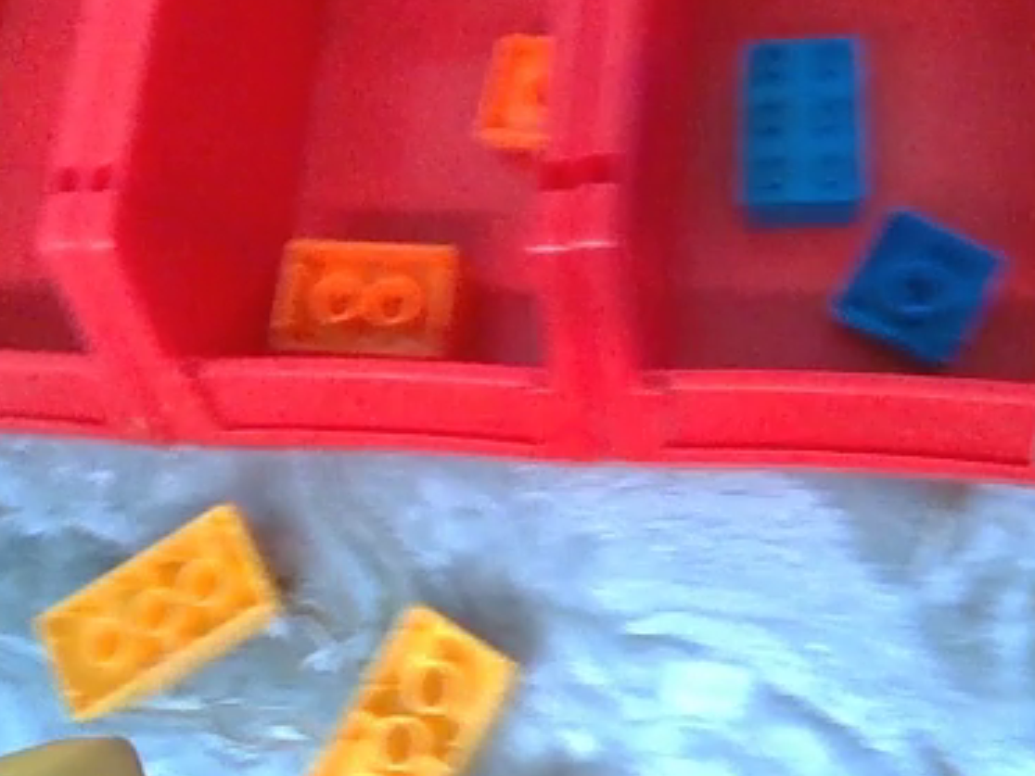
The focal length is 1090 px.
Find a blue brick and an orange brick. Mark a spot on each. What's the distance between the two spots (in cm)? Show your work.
Blue brick: pixel (913, 296), depth: about 27.7 cm
Orange brick: pixel (346, 296), depth: about 30.3 cm
Offset across the image: about 15.2 cm
Depth offset = 30.3 - 27.7 = 2.6 cm
Straight-line distance = sqrt(offset across the image^2 + depth offset^2) = sqrt(15.2^2 + 2.6^2) = 15.4 cm
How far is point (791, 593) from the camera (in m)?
0.287
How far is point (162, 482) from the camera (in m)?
0.325
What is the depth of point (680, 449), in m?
0.263
